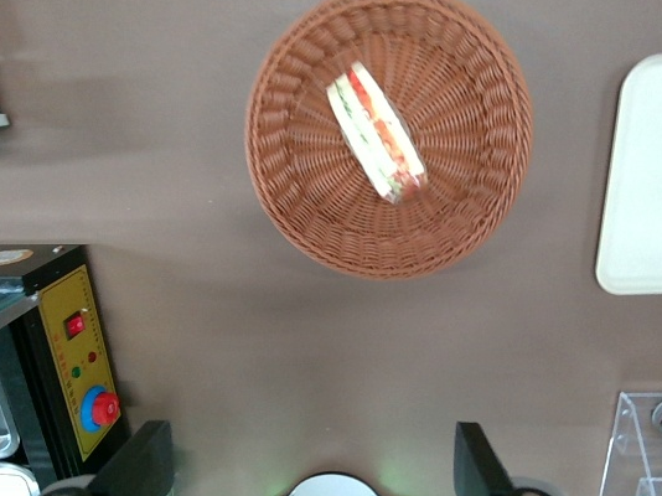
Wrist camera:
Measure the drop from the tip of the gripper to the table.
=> The tips are 0.437 m up.
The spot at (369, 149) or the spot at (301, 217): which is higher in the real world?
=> The spot at (369, 149) is higher.
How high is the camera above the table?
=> It's 0.570 m up.
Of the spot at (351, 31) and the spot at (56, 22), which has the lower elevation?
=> It's the spot at (56, 22).
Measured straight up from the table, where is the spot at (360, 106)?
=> Its height is 0.070 m.
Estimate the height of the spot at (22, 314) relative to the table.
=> Its height is 0.131 m.
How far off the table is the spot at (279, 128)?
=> Its height is 0.019 m.
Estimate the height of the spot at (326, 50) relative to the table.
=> It's 0.019 m up.
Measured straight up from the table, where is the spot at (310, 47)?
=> Its height is 0.035 m.
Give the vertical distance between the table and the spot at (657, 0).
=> It's 0.000 m up.
